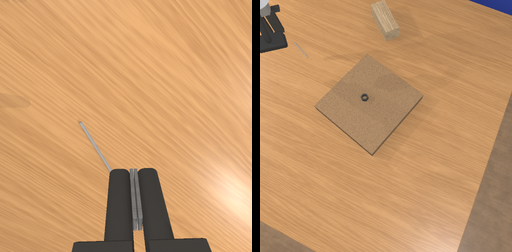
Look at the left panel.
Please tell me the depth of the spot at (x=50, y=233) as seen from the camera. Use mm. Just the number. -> 256
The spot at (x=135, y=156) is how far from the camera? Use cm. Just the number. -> 20.7
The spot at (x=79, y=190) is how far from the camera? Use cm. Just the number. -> 22.6
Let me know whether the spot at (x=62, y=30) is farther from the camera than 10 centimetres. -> yes
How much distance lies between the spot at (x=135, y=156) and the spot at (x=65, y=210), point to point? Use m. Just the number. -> 0.118
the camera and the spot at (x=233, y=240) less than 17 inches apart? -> yes
